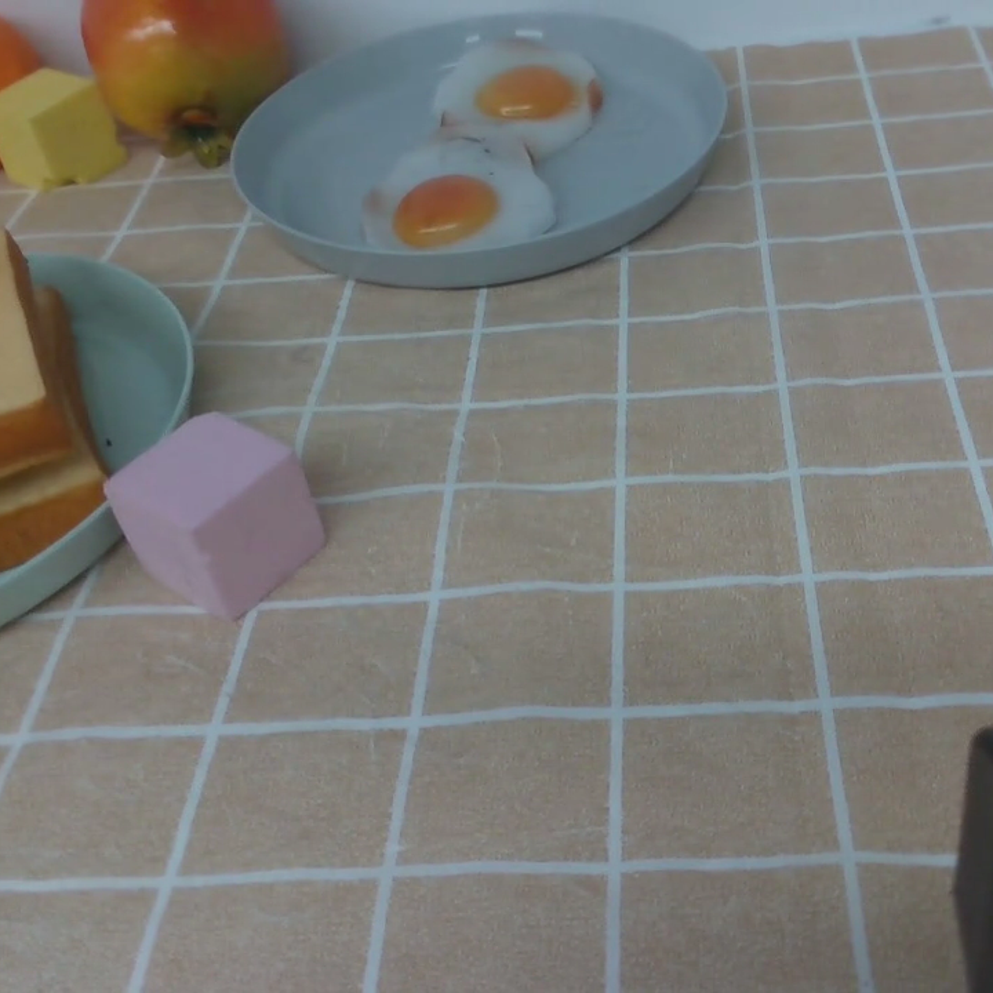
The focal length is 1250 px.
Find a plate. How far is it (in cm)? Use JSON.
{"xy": [342, 119], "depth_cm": 51.6}
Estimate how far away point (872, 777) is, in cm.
26.9
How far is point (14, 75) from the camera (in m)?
0.51
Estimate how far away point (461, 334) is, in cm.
40.9
